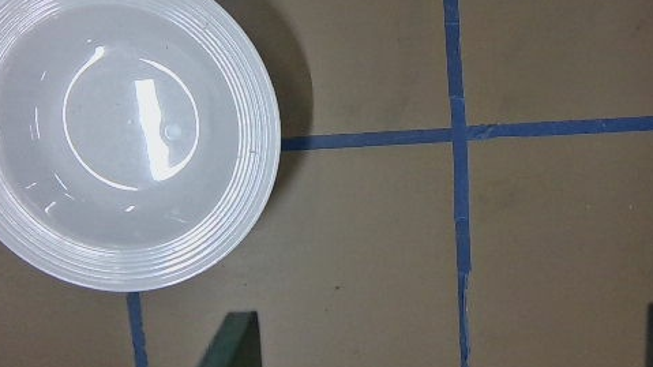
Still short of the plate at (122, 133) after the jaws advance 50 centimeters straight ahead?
No.

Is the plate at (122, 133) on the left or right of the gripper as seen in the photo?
Easy: left.

